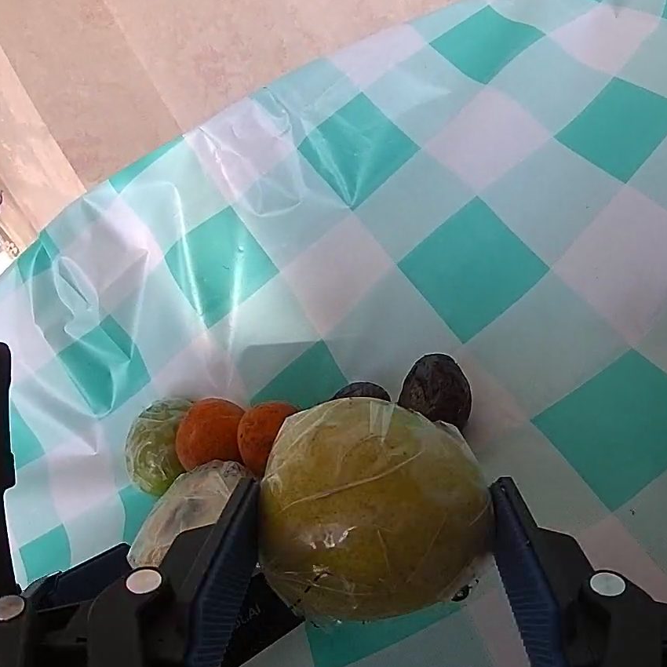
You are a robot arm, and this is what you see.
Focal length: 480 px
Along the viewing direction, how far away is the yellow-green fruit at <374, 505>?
9.8 cm from the camera.

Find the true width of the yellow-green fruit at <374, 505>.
I'd put it at 5.3 cm.

